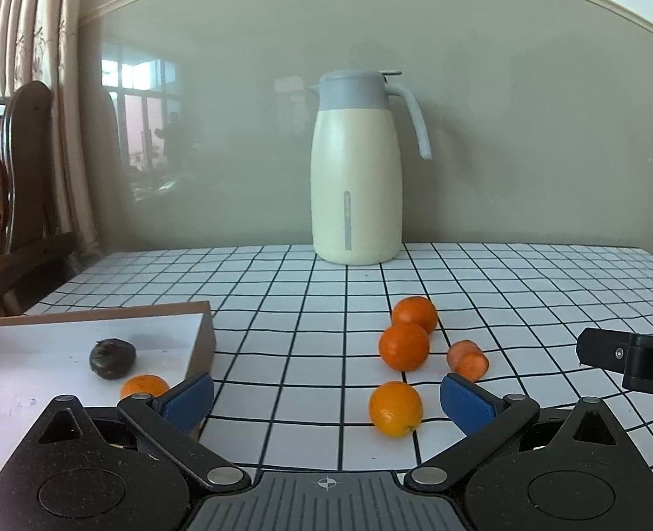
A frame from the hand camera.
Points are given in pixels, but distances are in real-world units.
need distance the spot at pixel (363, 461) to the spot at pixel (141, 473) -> 0.162 metres.
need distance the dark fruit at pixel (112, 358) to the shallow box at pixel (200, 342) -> 0.087 metres.
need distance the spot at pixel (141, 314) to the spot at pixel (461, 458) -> 0.294 metres.
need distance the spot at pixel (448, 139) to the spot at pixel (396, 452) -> 0.519 metres.
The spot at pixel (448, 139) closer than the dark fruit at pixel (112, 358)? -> No.
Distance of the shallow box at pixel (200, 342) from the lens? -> 0.247 metres.
